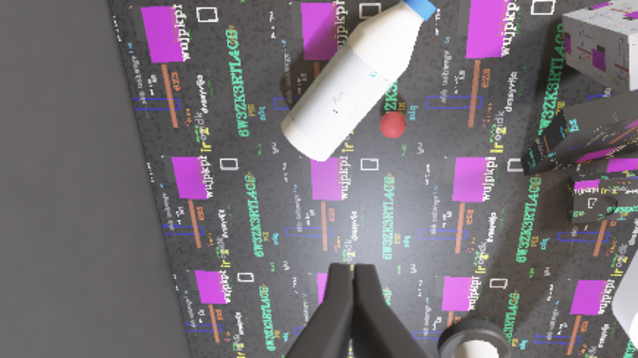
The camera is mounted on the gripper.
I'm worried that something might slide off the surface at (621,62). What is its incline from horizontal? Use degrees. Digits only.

90

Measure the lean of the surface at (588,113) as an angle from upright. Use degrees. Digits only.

55

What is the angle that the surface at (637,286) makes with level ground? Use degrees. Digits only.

90

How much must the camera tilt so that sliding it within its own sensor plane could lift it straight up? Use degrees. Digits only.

64

